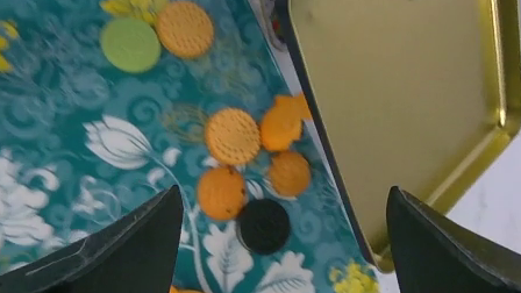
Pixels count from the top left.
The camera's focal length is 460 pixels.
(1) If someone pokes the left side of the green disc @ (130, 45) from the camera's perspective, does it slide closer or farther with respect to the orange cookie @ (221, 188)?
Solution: closer
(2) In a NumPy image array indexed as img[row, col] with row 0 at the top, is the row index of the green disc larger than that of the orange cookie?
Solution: no
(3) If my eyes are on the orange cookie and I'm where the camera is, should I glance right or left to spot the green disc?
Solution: left
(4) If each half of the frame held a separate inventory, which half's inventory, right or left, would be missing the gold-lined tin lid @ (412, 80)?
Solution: left
